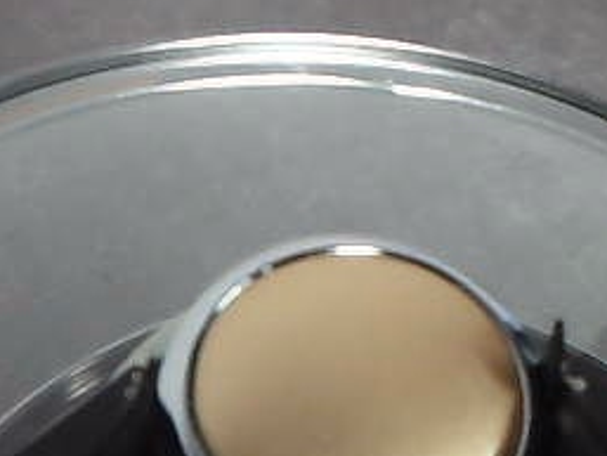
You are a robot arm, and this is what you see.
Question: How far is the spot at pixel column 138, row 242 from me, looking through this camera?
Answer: approximately 517 mm

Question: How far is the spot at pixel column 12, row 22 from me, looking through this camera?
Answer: approximately 650 mm

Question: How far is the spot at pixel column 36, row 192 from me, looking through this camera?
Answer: approximately 525 mm

